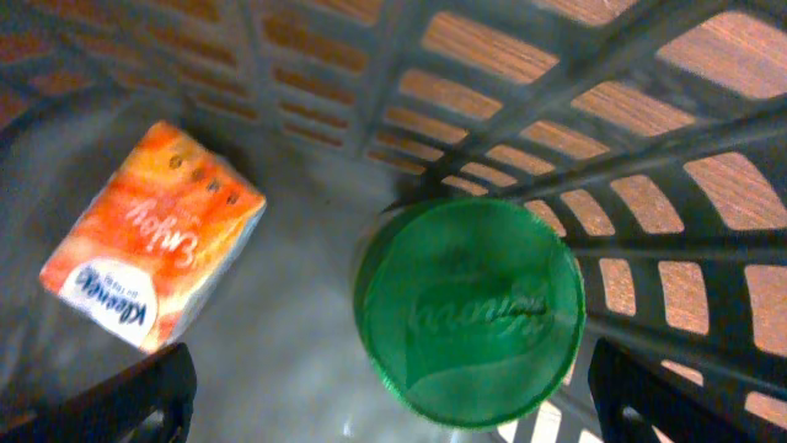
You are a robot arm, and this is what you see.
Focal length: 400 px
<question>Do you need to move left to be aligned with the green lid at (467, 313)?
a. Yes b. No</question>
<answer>b</answer>
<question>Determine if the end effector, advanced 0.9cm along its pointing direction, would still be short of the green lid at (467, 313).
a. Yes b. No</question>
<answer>a</answer>
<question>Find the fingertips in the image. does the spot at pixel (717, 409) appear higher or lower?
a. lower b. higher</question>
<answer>a</answer>
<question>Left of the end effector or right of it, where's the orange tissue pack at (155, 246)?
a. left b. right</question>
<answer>a</answer>
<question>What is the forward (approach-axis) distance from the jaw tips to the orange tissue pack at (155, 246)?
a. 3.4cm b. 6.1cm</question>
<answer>b</answer>
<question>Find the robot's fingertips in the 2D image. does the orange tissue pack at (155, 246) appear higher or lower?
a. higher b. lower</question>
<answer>a</answer>
